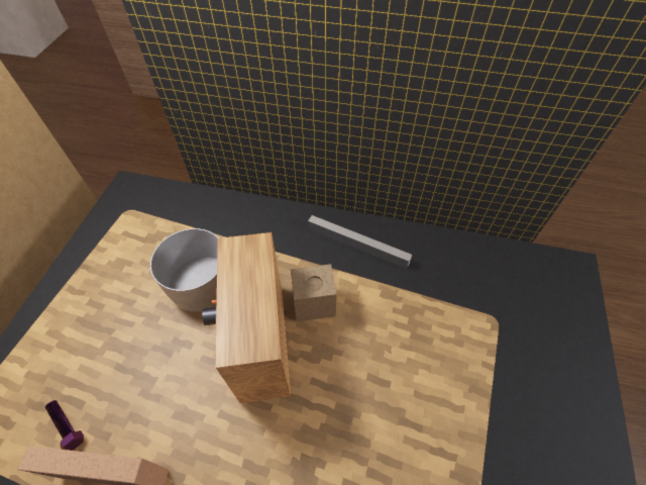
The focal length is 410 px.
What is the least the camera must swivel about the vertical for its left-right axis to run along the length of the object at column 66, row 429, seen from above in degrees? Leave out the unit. 46
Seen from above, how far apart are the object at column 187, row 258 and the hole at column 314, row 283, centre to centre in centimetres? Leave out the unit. 19.6
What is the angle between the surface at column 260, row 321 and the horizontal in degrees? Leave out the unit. 0
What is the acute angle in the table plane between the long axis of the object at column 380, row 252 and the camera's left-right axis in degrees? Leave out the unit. 27
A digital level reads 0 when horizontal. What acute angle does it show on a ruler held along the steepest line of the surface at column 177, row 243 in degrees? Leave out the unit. 89
